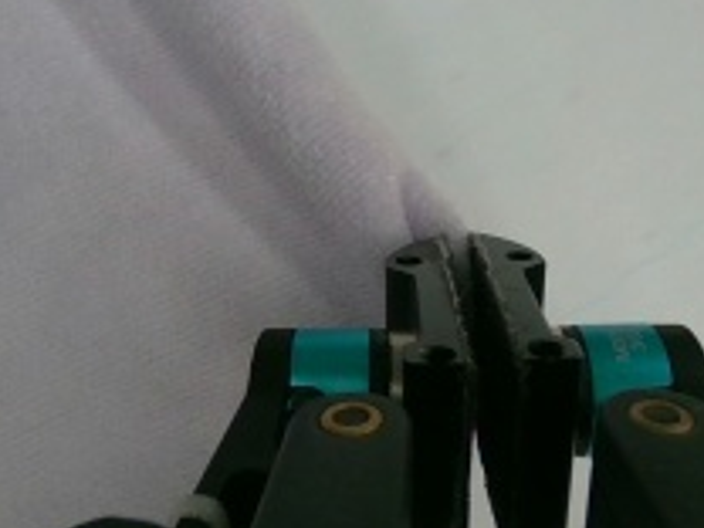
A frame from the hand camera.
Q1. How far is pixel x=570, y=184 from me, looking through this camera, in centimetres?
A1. 18.3 cm

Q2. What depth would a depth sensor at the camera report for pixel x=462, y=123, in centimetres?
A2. 17.7 cm

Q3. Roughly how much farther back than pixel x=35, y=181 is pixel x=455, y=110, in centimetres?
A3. 2.7 cm

